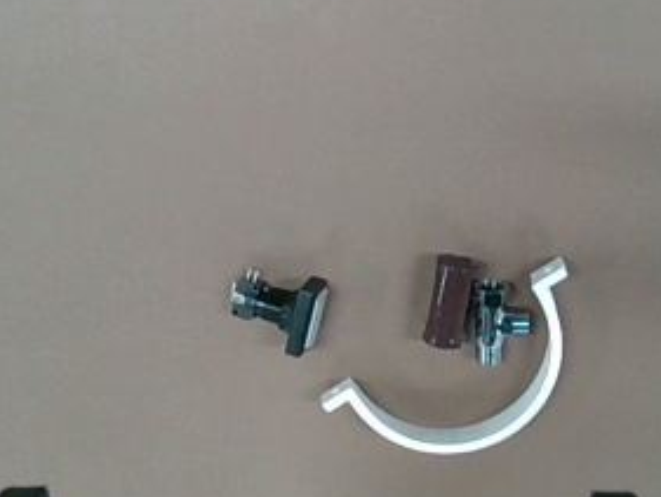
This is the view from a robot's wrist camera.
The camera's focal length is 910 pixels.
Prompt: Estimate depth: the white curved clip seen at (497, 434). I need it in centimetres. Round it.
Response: 65 cm.

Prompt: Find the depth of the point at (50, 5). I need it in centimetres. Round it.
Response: 62 cm.

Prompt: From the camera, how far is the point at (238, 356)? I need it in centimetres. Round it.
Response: 68 cm.

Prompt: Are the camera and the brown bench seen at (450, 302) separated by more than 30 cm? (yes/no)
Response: Yes.

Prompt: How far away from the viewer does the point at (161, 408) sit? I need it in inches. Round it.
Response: 27 in.

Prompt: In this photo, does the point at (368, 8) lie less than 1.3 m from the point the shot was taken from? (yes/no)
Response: Yes.

